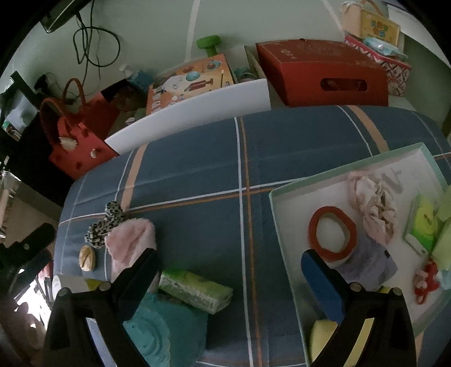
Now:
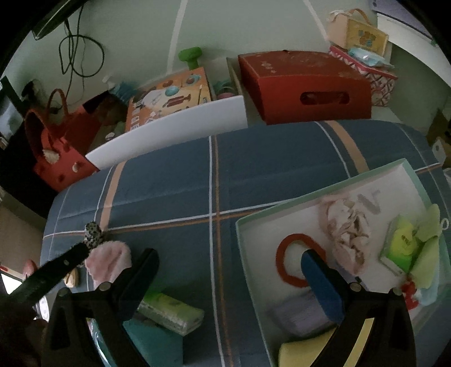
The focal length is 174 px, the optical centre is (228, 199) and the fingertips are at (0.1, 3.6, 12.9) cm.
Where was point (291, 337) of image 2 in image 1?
[322, 315]
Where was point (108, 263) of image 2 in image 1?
[130, 242]
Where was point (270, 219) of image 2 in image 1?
[301, 192]
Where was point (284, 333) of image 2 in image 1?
[316, 310]
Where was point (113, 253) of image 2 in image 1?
[135, 232]
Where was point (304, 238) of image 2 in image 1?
[335, 211]
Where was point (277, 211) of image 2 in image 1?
[308, 184]
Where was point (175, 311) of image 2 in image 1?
[204, 288]
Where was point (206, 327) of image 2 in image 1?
[235, 306]
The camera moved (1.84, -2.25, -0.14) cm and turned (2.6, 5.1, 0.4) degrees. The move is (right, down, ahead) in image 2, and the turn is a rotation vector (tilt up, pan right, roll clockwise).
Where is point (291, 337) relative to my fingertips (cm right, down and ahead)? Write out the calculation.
Same point in image 1: (322, 315)
Lens distortion: too large to triangulate
Depth by eye ≈ 12.5 cm
Right of the camera ≈ 6.4 cm
Down from the camera ≈ 14.0 cm
From the fingertips = (right, down, depth) - fingertips = (6.4, 14.0, 12.5) - (0.1, 3.6, 12.9) = (6.3, 10.4, -0.4) cm
Is that point where the fingertips would close? no
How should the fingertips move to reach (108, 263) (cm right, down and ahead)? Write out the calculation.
Same point in image 1: (130, 242)
Lens distortion: too large to triangulate
Depth by eye ≈ 18.7 cm
Right of the camera ≈ -16.7 cm
Down from the camera ≈ 9.0 cm
From the fingertips = (right, down, depth) - fingertips = (-16.7, 9.0, 18.7) - (0.1, 3.6, 12.9) = (-16.8, 5.4, 5.8) cm
Is that point where the fingertips would close? no
